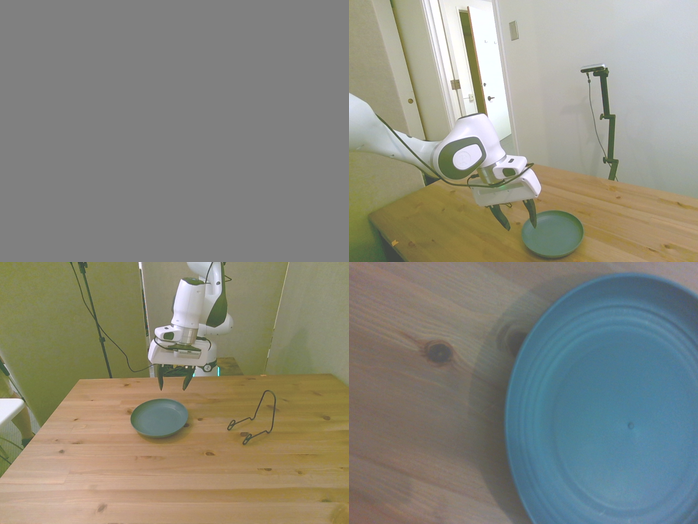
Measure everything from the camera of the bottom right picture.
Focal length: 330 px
How far is the plate @ (606, 410) from where the picture was taken?

0.233 m

Could you estimate how far the spot at pixel (500, 272) is from the camera?

0.226 m

Find the distance between the spot at pixel (695, 495) and the camera.

0.242 m

How far is the spot at pixel (585, 412) from me, looking through this camera?

0.229 m

distance from camera to the spot at pixel (657, 322)?

0.241 m

How far off is the spot at pixel (654, 369) from whoever took this picture?

0.244 m

Roughly how far is the plate @ (606, 410) from the spot at pixel (695, 495) in the actual scene?

0.092 m

